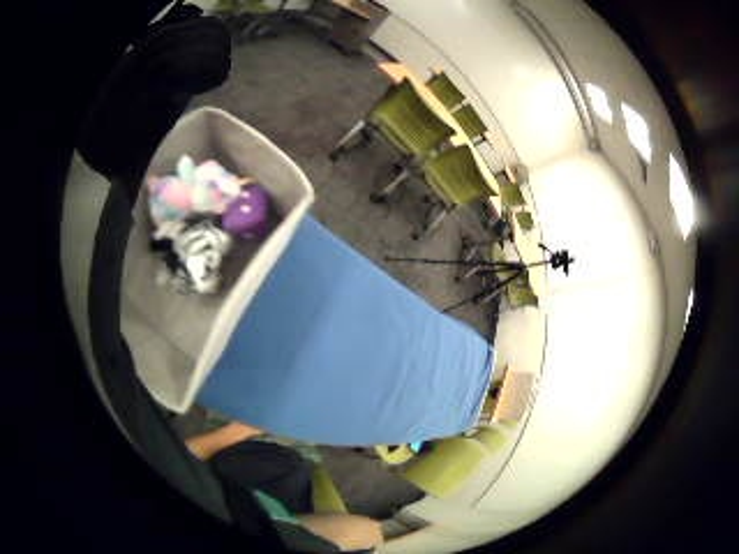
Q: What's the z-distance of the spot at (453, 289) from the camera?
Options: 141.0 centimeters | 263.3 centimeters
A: 141.0 centimeters
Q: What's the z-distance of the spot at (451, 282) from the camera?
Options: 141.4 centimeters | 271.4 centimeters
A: 141.4 centimeters
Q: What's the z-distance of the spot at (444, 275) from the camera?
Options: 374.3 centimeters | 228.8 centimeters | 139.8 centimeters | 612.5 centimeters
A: 139.8 centimeters
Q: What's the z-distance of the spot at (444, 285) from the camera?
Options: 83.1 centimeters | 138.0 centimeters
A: 138.0 centimeters
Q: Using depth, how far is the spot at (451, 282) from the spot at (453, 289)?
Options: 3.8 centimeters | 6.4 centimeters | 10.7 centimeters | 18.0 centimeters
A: 6.4 centimeters
